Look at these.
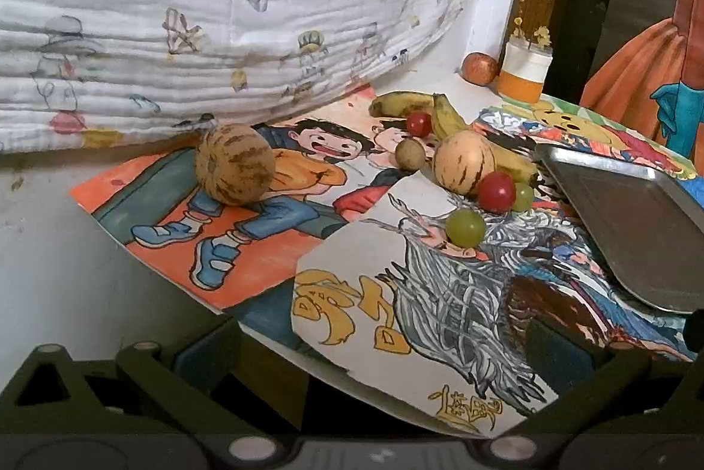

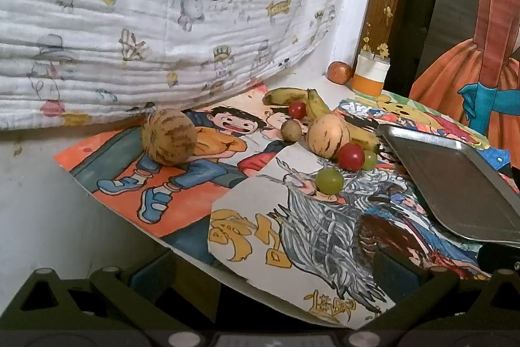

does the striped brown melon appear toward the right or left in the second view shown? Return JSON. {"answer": "left"}
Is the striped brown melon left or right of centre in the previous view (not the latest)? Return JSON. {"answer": "left"}
